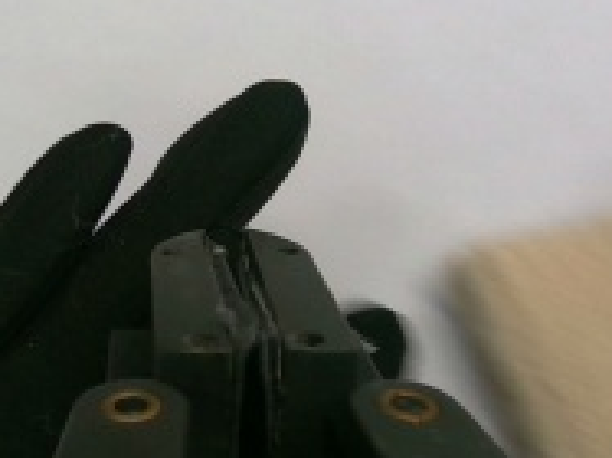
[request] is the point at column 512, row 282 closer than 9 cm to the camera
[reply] no
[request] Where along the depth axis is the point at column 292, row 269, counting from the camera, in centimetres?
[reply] 10 cm
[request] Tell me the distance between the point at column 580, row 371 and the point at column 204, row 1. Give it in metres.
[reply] 0.18 m
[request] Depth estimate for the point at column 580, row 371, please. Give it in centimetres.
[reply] 18 cm
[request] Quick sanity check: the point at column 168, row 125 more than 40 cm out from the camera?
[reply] no
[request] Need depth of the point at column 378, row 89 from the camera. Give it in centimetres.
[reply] 25 cm
